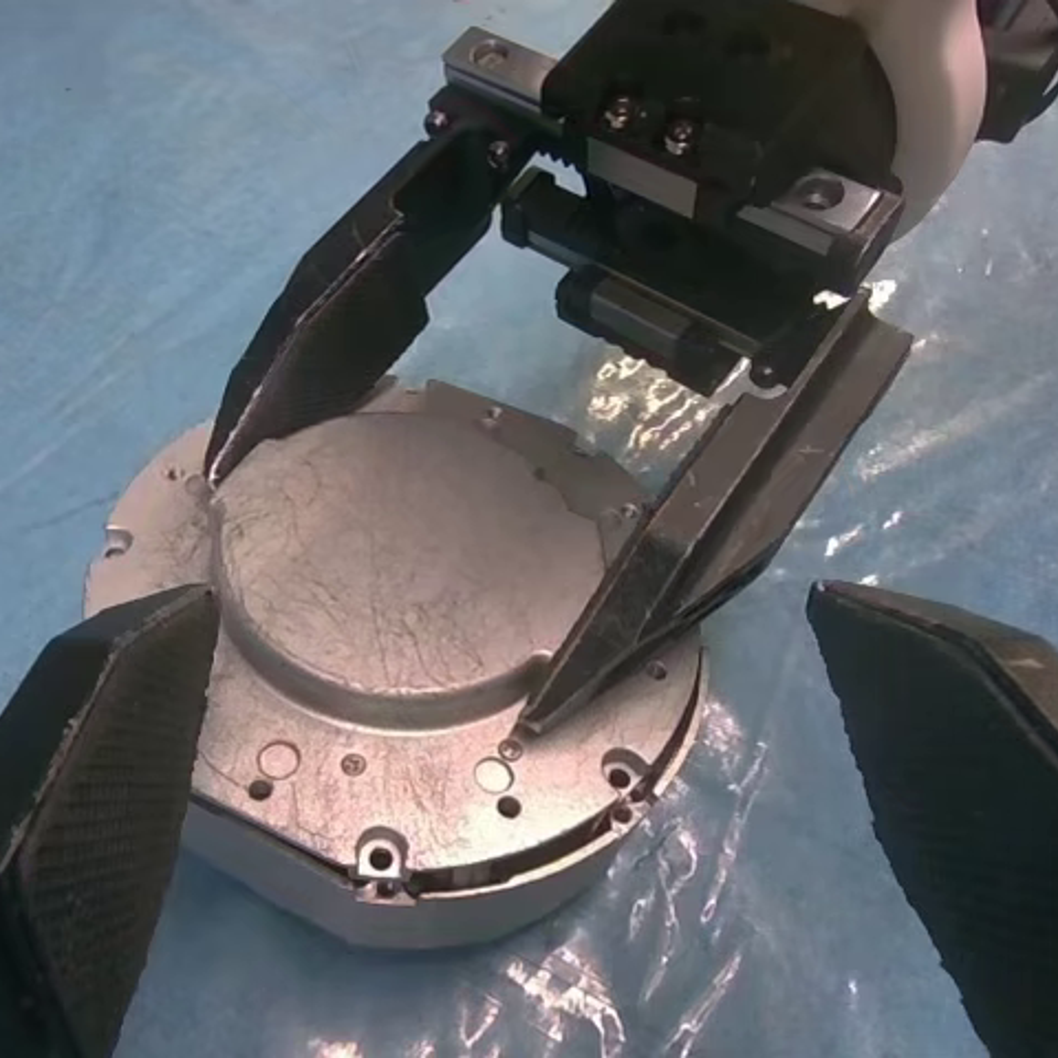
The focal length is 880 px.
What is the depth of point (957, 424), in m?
0.220
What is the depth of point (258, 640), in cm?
11.7
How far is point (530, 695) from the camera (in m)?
0.116
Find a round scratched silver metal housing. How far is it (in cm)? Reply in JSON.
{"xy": [400, 556], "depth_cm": 12.6}
